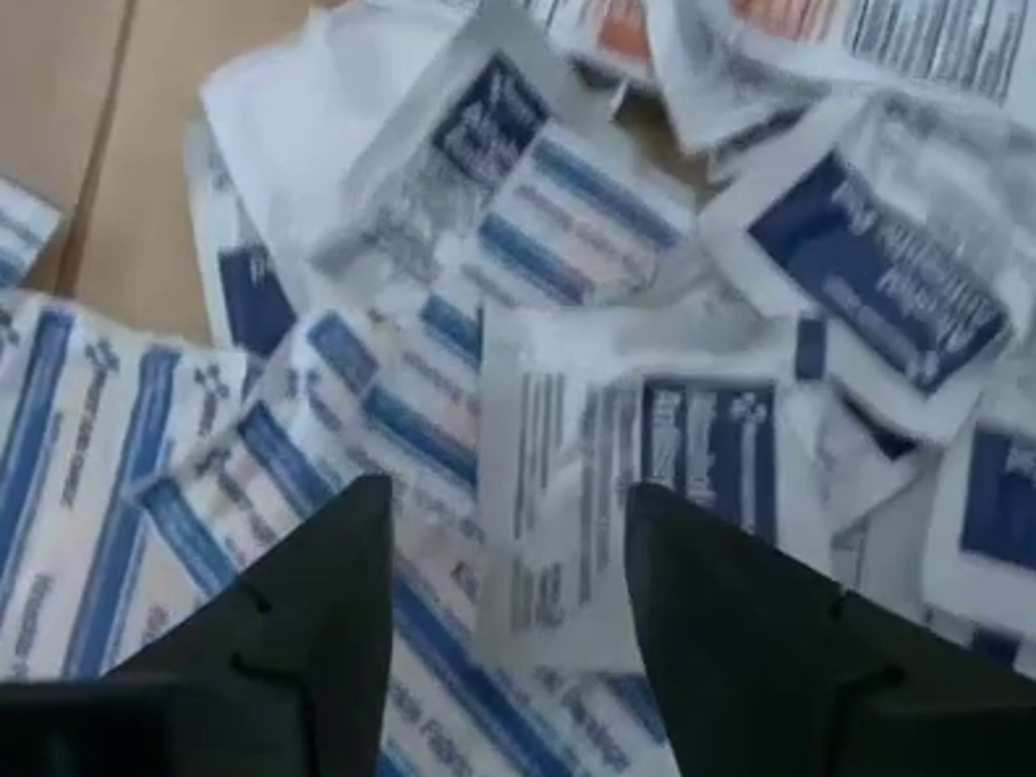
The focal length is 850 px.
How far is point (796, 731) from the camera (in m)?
0.066
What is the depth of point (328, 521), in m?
0.091
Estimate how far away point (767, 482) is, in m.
0.125
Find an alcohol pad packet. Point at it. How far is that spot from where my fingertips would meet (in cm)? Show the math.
Where the fingertips would meet: at (520, 517), depth ~ 11.0 cm
Alcohol pad packet: at (634, 396), depth ~ 13.2 cm
Ahead = object depth - fingertip depth = 13.2 - 11.0 = 2.2 cm
Right of the fingertips ~ 2.0 cm
Down from the fingertips ~ -1.5 cm
Distance = sqrt(ahead**2 + right**2 + down**2) = sqrt(2.2**2 + 2.0**2 + (-1.5)**2) = 3.3 cm
